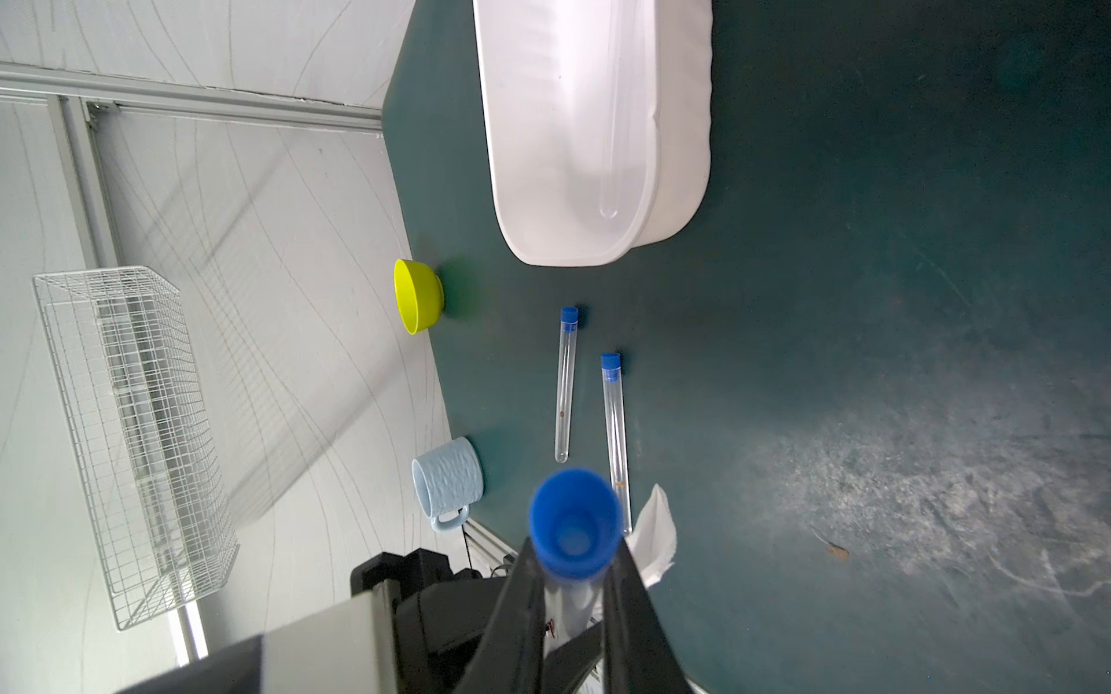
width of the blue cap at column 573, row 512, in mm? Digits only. 17
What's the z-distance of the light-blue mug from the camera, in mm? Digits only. 597
